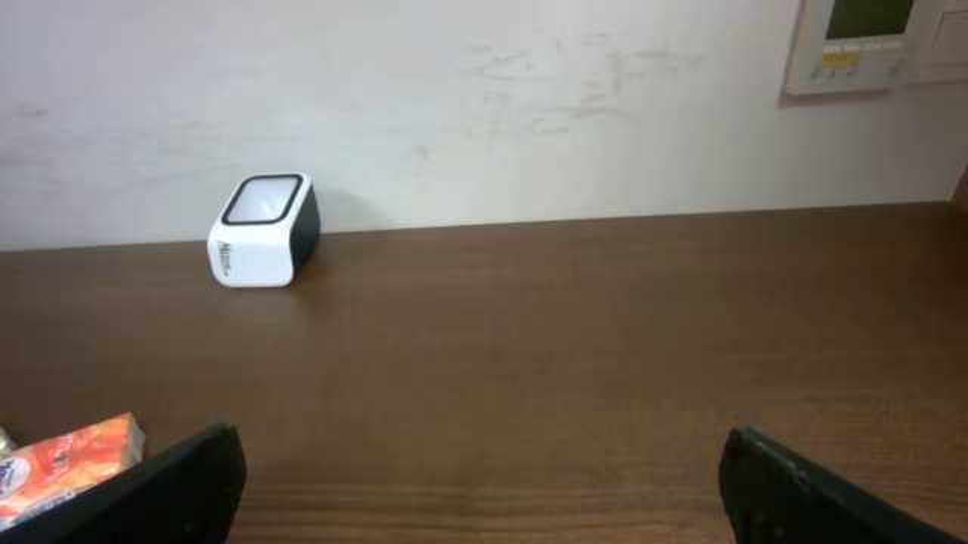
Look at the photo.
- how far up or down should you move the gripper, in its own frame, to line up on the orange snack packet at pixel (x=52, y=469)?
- Down by 6.0 in.
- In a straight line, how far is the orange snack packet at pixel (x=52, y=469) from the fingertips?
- 12.7 in.
